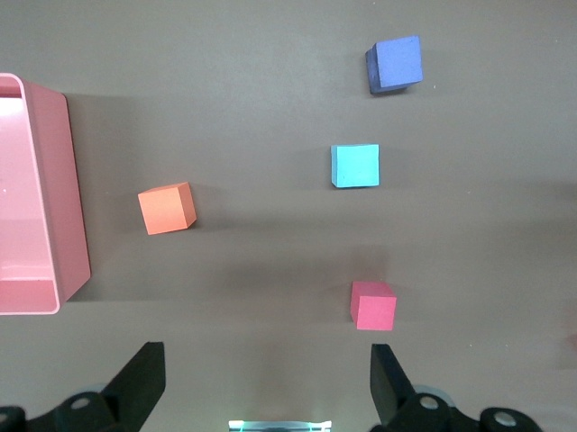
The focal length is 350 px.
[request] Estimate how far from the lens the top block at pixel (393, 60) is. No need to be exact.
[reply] 47 centimetres
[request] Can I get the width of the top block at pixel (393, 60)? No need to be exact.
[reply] 7 centimetres
